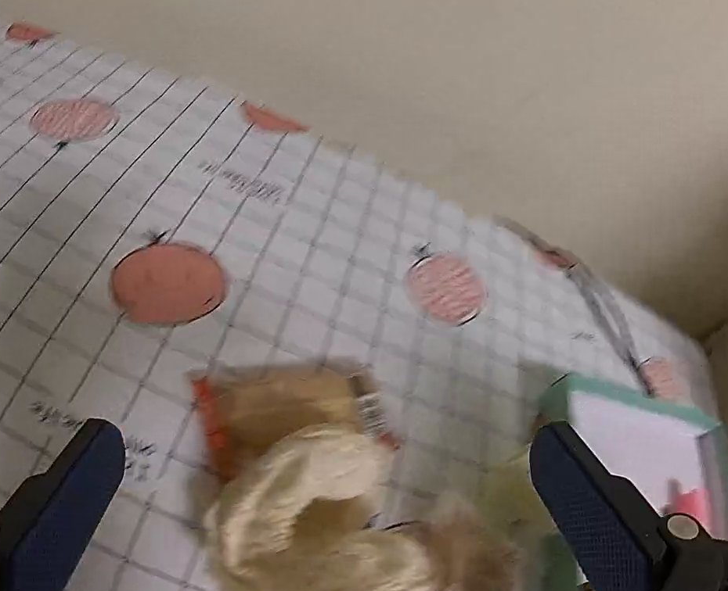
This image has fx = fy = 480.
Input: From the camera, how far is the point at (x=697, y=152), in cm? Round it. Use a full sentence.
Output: The point at (x=697, y=152) appears at a camera distance of 40 cm.
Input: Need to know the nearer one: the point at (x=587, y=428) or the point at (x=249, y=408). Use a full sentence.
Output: Out of the point at (x=587, y=428) and the point at (x=249, y=408), closest to the camera is the point at (x=249, y=408).
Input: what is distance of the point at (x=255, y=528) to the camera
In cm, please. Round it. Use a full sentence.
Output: The range from the camera to the point at (x=255, y=528) is 17 cm.
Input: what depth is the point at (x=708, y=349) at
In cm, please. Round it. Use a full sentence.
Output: The z-distance from the camera to the point at (x=708, y=349) is 56 cm.
